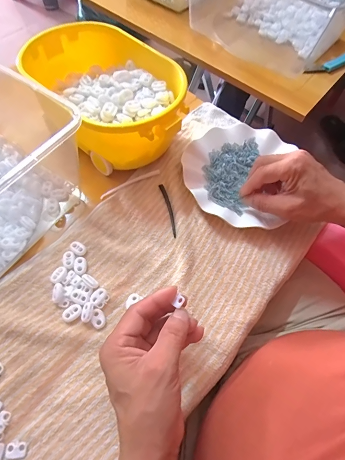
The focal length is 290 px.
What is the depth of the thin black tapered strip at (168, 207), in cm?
40.6
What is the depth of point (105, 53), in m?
0.377
